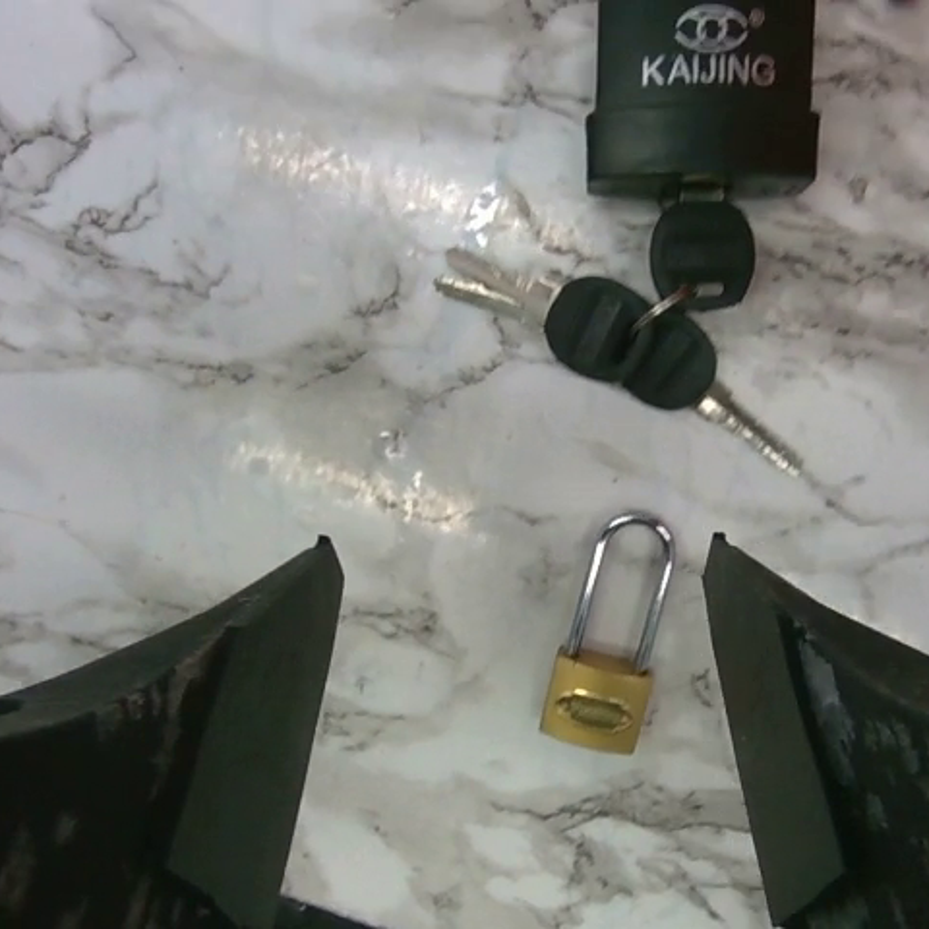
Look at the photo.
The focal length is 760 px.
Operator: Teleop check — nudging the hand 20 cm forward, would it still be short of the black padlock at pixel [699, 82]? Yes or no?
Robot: No
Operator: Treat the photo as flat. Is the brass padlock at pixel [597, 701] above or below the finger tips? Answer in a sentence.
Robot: The brass padlock at pixel [597, 701] appears below the finger tips in the photo.
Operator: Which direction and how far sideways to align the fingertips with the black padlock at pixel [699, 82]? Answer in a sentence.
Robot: That's 4.2 cm to the right.
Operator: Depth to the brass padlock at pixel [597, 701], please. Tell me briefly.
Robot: Estimated at 22.6 cm.
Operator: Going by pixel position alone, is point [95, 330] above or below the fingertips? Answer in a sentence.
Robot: In the image, point [95, 330] is above the fingertips.
